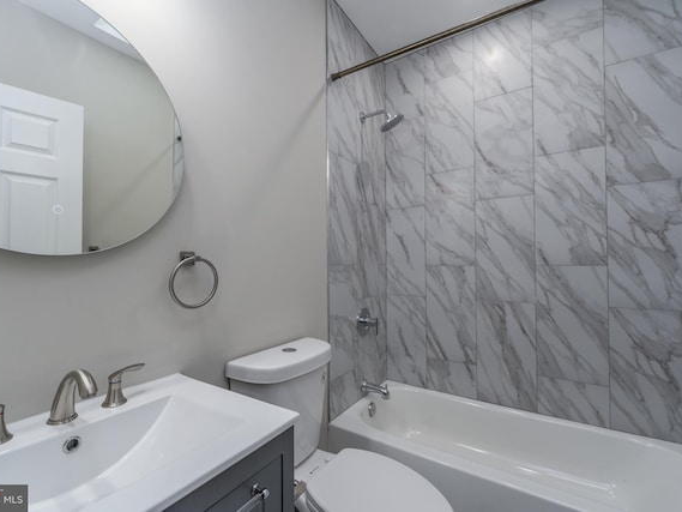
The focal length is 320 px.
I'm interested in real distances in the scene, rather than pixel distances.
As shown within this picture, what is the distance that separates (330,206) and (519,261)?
3.63 ft

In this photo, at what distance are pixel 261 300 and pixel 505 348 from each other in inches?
56.7

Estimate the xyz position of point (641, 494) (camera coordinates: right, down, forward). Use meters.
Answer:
(1.32, 1.05, 1.47)

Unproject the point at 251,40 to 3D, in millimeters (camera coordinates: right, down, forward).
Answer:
(-356, -848, 1248)

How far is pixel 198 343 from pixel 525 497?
1.30 metres

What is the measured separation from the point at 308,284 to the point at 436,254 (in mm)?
950

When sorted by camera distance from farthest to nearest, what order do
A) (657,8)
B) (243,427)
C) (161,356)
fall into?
(657,8)
(161,356)
(243,427)

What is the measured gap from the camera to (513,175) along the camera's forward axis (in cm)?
186

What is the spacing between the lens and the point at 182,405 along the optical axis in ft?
2.65

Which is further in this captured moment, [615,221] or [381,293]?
[381,293]

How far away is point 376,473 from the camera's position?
3.90 feet

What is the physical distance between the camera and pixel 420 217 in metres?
2.15

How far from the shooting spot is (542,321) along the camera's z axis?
1.79 metres

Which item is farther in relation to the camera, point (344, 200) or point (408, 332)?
point (408, 332)

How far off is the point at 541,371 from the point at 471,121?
1.48 m

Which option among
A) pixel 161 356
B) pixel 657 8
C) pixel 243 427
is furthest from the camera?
pixel 657 8

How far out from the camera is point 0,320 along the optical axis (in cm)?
65

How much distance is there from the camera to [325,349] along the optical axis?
1.29m

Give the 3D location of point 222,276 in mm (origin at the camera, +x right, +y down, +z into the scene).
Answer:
(-424, 72, 1123)

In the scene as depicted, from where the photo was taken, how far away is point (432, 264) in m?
2.10

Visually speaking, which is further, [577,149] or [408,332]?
[408,332]

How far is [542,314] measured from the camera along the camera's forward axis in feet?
5.88

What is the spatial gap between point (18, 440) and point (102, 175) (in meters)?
0.61
